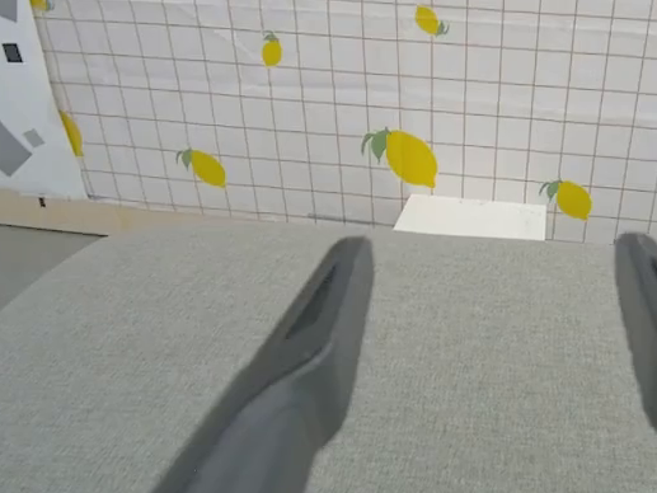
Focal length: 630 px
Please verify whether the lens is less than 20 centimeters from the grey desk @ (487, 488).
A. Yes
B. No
B
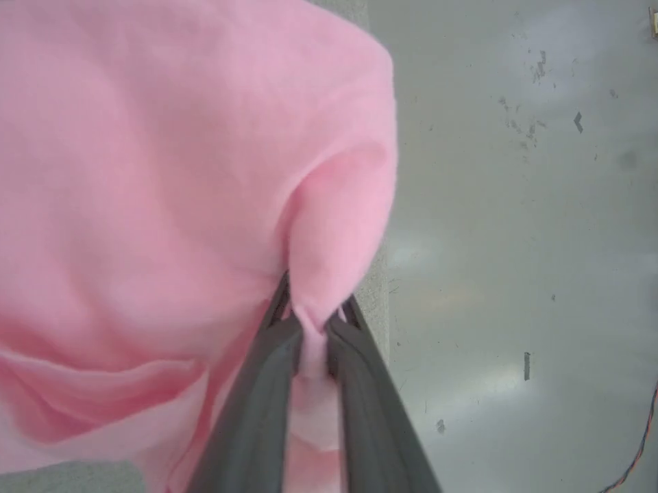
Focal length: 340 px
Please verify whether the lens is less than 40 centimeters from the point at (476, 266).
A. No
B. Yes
A
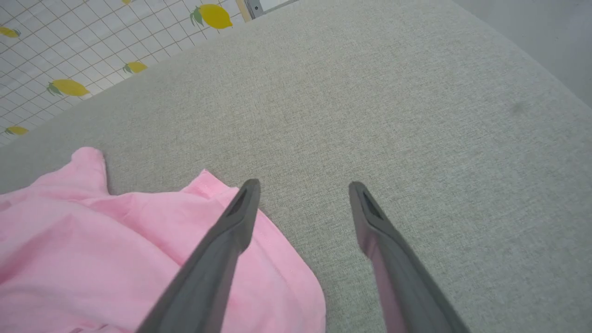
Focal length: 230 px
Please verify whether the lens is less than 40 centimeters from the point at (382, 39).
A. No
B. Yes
B
